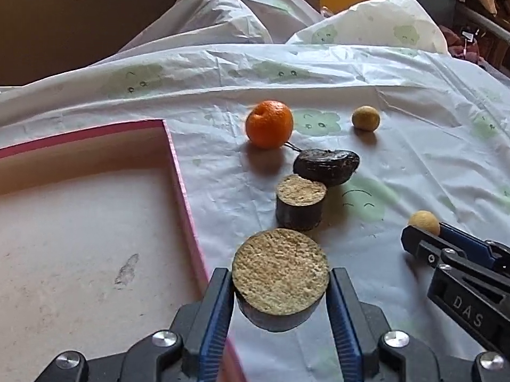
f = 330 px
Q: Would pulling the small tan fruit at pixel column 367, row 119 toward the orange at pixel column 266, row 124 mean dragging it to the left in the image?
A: Yes
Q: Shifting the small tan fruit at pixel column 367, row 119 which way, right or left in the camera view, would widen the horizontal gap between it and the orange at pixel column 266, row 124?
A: Right
